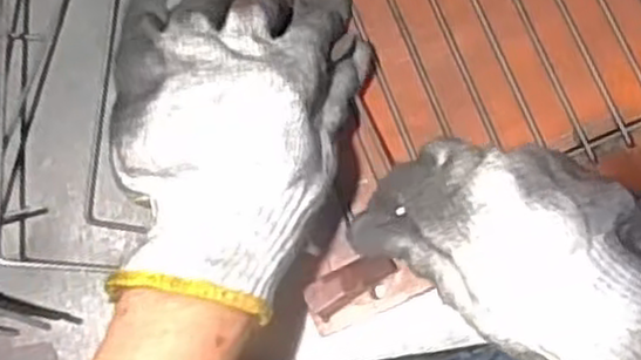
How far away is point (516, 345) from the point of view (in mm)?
337

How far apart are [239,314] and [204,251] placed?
0.093ft

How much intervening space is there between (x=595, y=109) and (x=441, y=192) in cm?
11.9

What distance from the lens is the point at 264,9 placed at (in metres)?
0.404

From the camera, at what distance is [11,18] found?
0.505m

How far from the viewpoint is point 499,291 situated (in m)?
0.335

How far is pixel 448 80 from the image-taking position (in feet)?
1.428

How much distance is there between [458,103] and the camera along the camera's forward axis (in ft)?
1.413

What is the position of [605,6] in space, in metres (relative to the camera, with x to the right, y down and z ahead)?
(0.147, -0.089, 0.423)

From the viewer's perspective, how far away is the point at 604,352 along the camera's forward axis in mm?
323

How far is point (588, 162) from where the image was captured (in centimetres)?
40.7

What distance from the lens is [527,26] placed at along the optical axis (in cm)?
43.0

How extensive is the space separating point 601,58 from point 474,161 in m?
0.117

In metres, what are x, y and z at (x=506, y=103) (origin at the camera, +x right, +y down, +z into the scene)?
(0.094, -0.038, 0.425)

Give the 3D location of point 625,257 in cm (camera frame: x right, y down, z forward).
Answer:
(12.3, 3.2, 33.9)

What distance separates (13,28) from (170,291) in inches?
8.82
